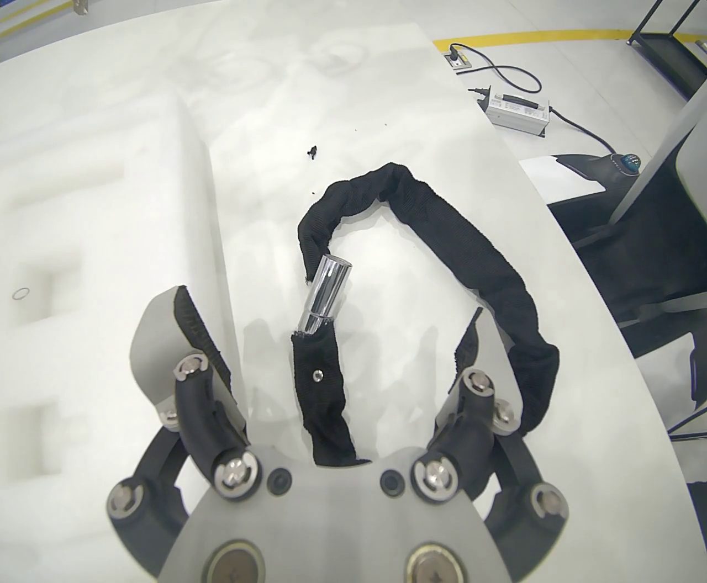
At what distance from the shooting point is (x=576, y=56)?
122.0cm

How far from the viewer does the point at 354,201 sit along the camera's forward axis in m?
0.193

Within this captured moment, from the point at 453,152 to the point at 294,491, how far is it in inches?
11.00

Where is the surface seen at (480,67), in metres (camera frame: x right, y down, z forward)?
(0.673, -1.081, 1.166)

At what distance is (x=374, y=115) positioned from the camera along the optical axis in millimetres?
253

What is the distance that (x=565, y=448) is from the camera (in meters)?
0.157

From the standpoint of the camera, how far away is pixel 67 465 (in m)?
0.119

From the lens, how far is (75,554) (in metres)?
0.102

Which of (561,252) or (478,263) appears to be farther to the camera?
(561,252)

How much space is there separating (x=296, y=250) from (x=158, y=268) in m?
0.091

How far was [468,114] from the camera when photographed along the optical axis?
10.16 inches

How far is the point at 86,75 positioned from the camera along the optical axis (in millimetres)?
273

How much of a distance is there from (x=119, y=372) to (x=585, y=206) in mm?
746

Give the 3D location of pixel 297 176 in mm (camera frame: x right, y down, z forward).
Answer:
(-34, -104, 226)

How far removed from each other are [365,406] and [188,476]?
99 mm

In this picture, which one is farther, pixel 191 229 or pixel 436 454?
pixel 191 229

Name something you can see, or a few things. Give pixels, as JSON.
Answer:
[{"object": "small ring", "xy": [21, 295]}]

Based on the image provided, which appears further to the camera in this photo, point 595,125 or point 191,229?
point 595,125
